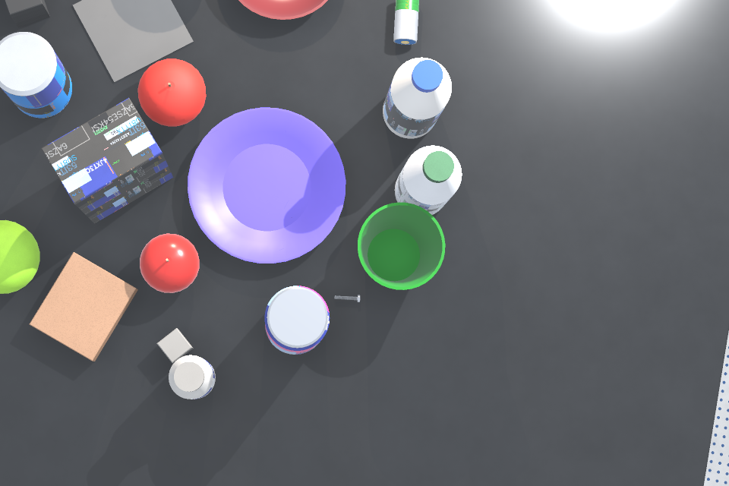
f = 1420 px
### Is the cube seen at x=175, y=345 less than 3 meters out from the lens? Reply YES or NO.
YES

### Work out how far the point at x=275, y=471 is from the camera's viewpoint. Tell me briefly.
1.52 meters or so.

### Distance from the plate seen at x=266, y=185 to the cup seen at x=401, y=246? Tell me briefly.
Around 0.16 meters.

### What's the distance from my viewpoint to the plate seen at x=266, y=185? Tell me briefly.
Approximately 1.55 meters.

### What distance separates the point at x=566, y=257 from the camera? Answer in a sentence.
It's about 1.56 meters away.

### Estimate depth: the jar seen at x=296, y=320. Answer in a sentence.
I'd estimate 1.39 meters.

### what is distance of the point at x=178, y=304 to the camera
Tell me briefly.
Around 1.53 meters.

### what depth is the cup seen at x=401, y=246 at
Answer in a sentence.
The camera is 1.55 meters from the cup seen at x=401, y=246.

